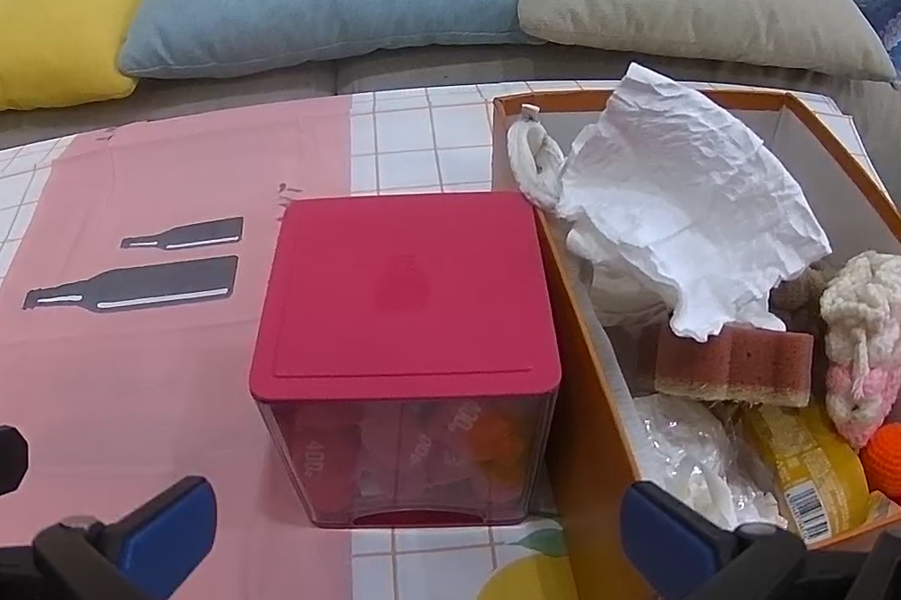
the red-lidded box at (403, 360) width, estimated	11.8 cm
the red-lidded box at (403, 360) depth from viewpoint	25.7 cm
